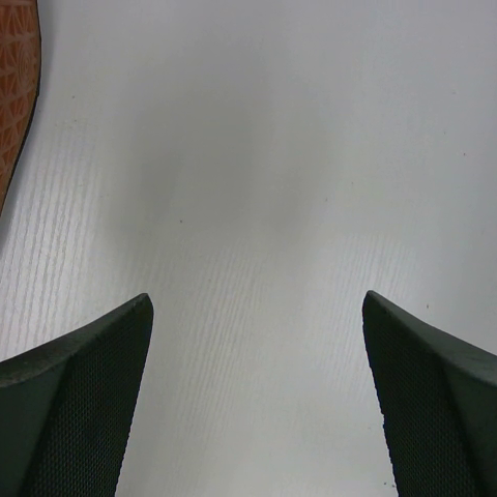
If this photo were flipped vertically, would the orange patterned sole at (2, 56) appear on the left or right side of the gripper? left
If grasping right here misses the orange patterned sole at (2, 56), was the gripper too far to the left or right in the camera view? right
